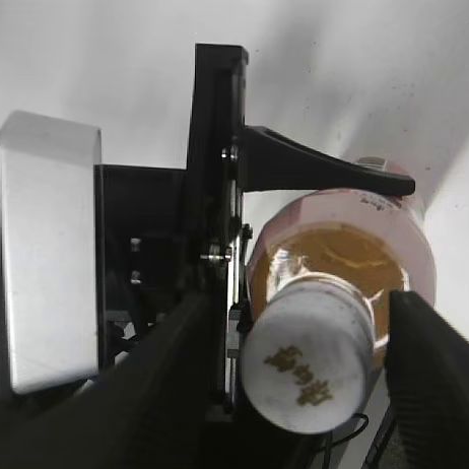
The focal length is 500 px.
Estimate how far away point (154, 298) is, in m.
0.182
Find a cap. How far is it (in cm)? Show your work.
Location: (308, 366)
Edge pixels: (245, 342), (372, 364)
Apparent size = sqrt((372 - 245)^2 + (364 - 342)^2) = 129 px
True size ≈ 2.8 cm
Distance = focal length * true size / apparent size = 500 * 2.8 / 129 = 10.9 cm
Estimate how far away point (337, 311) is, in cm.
11.1
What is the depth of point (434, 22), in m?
0.292
